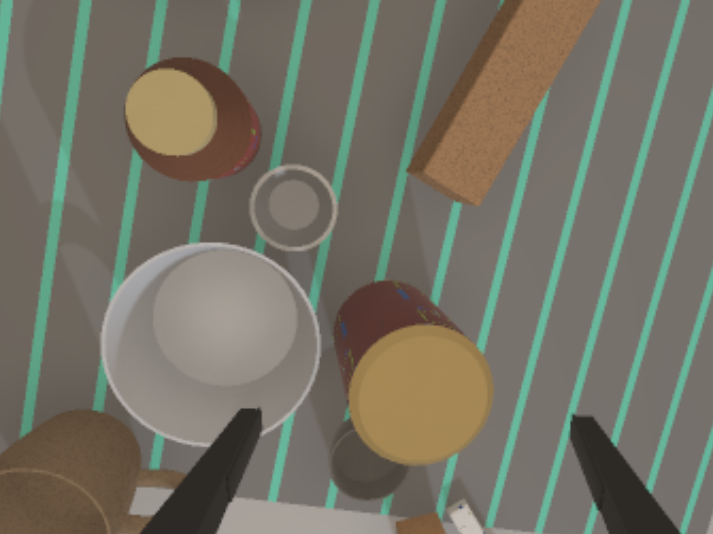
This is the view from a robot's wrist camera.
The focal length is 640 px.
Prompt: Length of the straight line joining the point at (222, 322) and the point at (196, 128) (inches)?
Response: 6 in

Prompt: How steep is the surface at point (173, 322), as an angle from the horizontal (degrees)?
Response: 0 degrees

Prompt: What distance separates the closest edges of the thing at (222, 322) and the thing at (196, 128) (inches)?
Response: 1 in

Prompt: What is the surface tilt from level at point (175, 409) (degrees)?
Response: 81 degrees

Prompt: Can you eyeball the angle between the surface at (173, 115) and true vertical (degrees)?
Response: 90 degrees

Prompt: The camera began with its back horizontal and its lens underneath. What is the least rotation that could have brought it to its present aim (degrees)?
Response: 10 degrees

